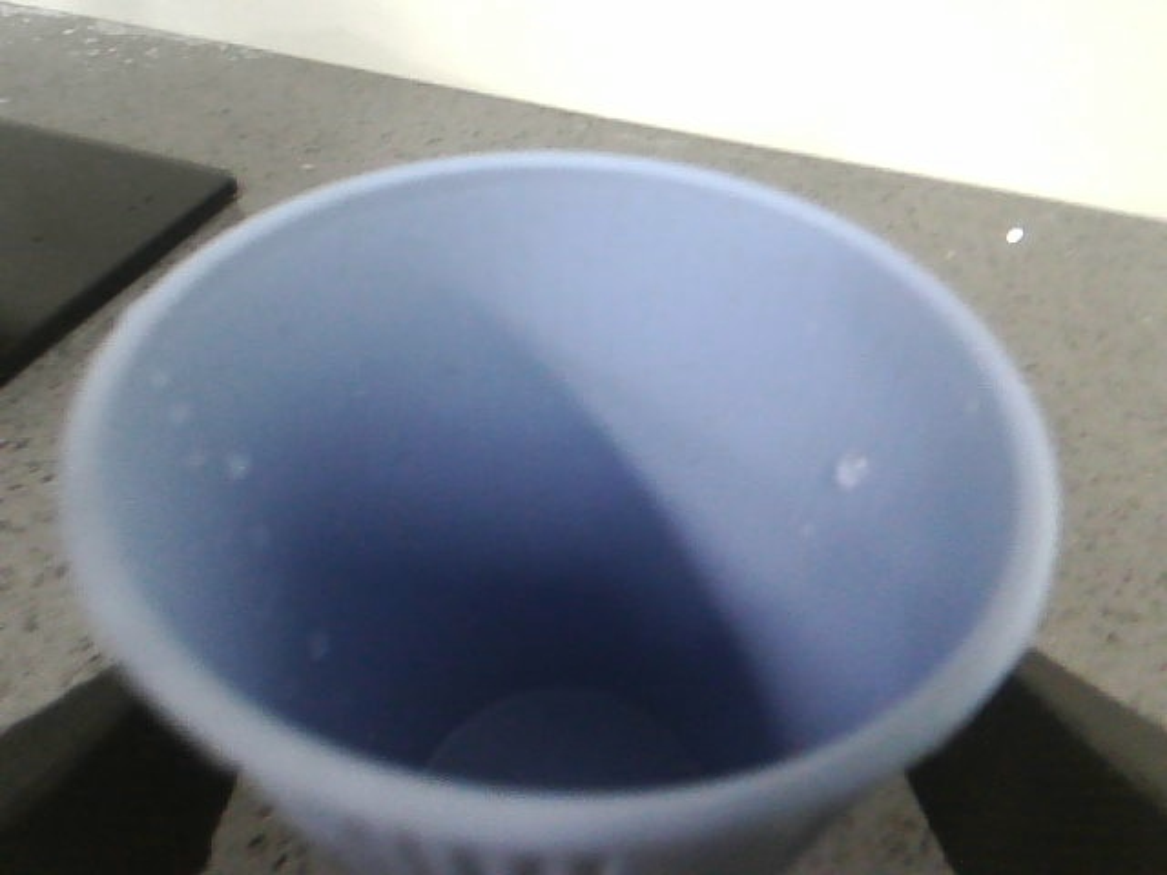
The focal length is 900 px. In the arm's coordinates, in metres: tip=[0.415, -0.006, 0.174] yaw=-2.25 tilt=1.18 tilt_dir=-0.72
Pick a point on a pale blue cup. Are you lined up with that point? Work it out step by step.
Pale blue cup: at (549, 494)
Going straight down, the gripper lands at: (572, 826)
Gap right in the image ≈ -0.008 m
Gap up in the image ≈ 0.027 m
Image right, in the arm's axes = (cos(yaw), sin(yaw)) = (cos(-2.25), sin(-2.25)) = (-0.628, -0.778)
Image up, in the arm's axes = (-sin(yaw), cos(yaw)) = (0.778, -0.628)
Move = gap right · image right + gap up · image up = -0.008 · (-0.628, -0.778) + 0.027 · (0.778, -0.628) = (0.026, -0.011) m
Target = tip + move = (0.415, -0.006) + (0.026, -0.011) = (0.441, -0.017) m
Distance to move = √(0.026² + (-0.011)²) = 0.028 m
Lined up (within 0.02 m)? 0.028 ≥ 0.02, so no
